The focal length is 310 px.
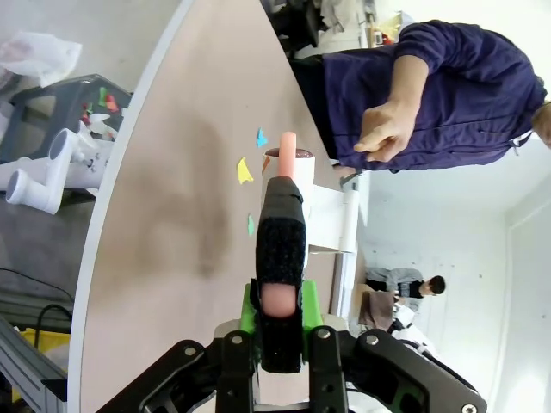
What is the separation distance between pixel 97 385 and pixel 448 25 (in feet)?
2.601

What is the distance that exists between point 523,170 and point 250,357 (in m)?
3.863

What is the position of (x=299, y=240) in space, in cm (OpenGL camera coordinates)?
(0.6, -0.6, -11.1)

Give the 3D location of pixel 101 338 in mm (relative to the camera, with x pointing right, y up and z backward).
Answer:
(-113, -72, -163)

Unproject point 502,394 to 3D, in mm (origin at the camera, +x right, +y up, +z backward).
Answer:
(2852, -2221, -2851)

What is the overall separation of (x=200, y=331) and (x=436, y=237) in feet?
14.786

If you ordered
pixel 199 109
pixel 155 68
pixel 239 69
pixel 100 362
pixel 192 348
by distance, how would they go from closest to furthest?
pixel 192 348 < pixel 100 362 < pixel 155 68 < pixel 199 109 < pixel 239 69

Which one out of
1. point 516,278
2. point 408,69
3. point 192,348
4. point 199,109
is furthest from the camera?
point 516,278

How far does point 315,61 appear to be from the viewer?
68.4cm

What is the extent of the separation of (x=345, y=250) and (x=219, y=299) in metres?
0.269

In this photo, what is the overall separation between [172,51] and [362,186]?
1488 millimetres

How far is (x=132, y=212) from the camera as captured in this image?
0.187 m

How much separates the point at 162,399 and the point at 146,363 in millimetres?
147

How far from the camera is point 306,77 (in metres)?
0.696

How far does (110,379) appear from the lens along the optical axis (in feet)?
0.547

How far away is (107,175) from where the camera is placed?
17.3 cm

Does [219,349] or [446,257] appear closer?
[219,349]

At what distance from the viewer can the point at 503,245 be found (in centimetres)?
371.2

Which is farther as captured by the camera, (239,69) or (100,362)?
(239,69)

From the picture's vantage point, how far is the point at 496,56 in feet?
1.612

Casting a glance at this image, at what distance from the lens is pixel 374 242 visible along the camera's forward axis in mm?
4435

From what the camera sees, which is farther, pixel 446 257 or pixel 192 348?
pixel 446 257

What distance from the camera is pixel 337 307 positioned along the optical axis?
102.0 cm
